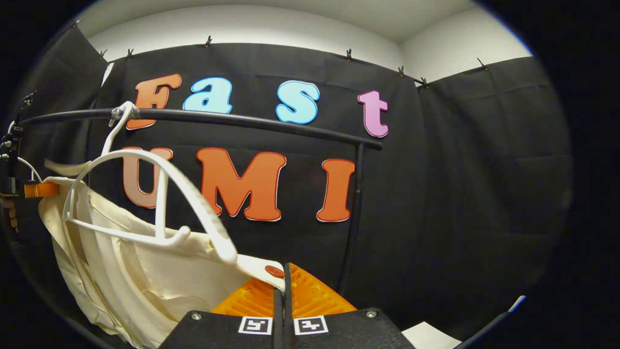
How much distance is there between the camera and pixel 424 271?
0.835 meters

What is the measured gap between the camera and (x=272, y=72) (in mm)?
791

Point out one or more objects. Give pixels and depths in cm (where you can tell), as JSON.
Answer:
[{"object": "rail", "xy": [231, 118], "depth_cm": 24.7}, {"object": "garment", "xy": [146, 275]}]

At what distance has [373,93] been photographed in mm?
883

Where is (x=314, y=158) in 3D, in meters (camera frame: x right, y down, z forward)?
(0.019, -0.079, 0.833)

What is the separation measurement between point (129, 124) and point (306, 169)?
0.907m

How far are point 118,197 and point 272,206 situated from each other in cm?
84.4

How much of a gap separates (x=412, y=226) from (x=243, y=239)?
85.5 cm

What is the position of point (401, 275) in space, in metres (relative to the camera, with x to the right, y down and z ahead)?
(0.559, 0.652, 0.888)

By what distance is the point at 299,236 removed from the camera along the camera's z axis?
0.824 metres

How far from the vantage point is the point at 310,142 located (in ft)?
2.732

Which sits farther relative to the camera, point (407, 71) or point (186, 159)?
point (407, 71)

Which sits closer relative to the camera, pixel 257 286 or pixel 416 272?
pixel 257 286

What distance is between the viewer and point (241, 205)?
2.574ft

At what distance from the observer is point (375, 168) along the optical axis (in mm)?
861

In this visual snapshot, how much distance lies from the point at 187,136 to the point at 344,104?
756 mm

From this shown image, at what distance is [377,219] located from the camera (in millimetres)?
857

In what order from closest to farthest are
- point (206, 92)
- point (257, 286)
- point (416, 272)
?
point (257, 286)
point (206, 92)
point (416, 272)
